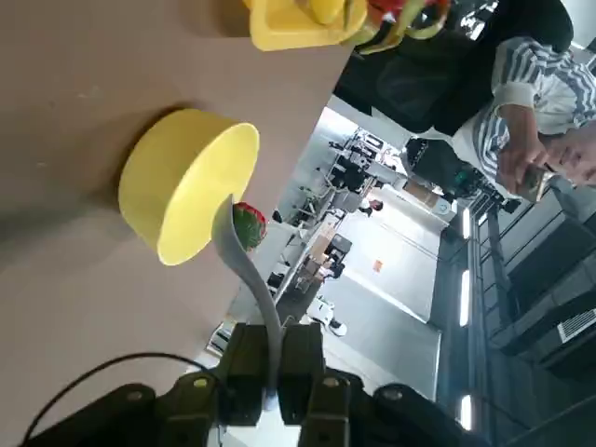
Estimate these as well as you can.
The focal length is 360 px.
From this vantage point, how far off is point (84, 327)?
A) 30 centimetres
B) 16 centimetres
C) 58 centimetres
D) 111 centimetres
Answer: A) 30 centimetres
Estimate the true distance between point (461, 212) and point (372, 368).
A) 1530 centimetres
B) 172 centimetres
C) 357 centimetres
D) 739 centimetres
Answer: C) 357 centimetres
Estimate the camera's range to point (33, 223).
A) 19 centimetres
B) 33 centimetres
Answer: A) 19 centimetres
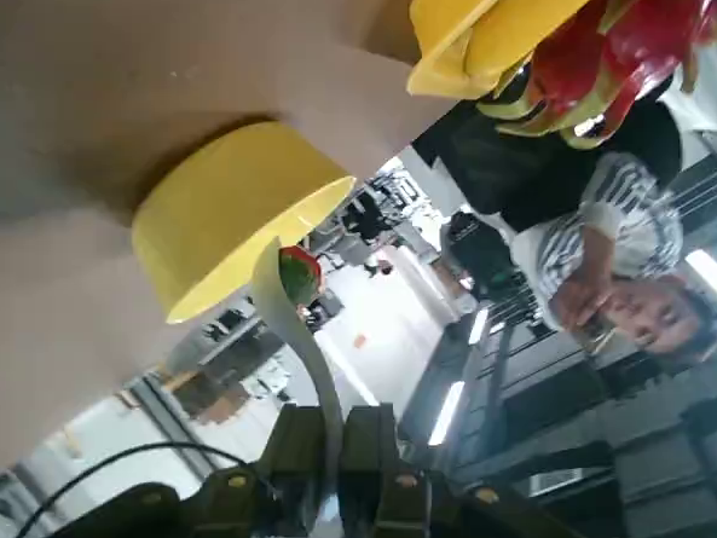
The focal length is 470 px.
From this vantage point, how far off is point (24, 137)?
A) 13 centimetres
B) 57 centimetres
C) 27 centimetres
D) 121 centimetres
Answer: A) 13 centimetres
Estimate the true distance between point (658, 298) and point (423, 431).
A) 580 centimetres
B) 291 centimetres
Answer: A) 580 centimetres
Estimate the camera's range to point (415, 282).
A) 2228 centimetres
B) 722 centimetres
C) 411 centimetres
D) 1268 centimetres
Answer: B) 722 centimetres
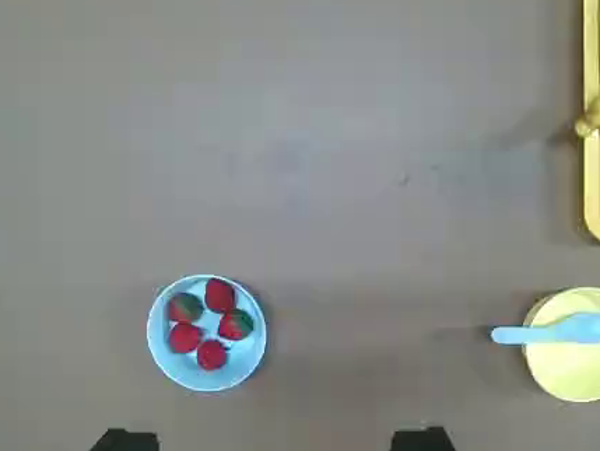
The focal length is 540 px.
From this vantage point, how far off is point (193, 200)?
A) 58 centimetres
B) 31 centimetres
C) 107 centimetres
Answer: A) 58 centimetres
Estimate the true distance between point (362, 318) and point (245, 397).
A) 26 centimetres
B) 16 centimetres
Answer: B) 16 centimetres
Estimate the camera's range to point (362, 318).
A) 84 centimetres
B) 27 centimetres
C) 40 centimetres
D) 58 centimetres
Answer: D) 58 centimetres
